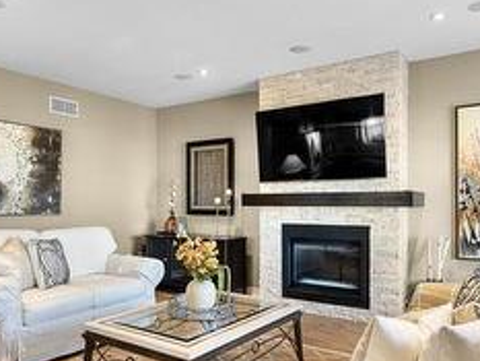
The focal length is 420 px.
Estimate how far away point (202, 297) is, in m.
2.642
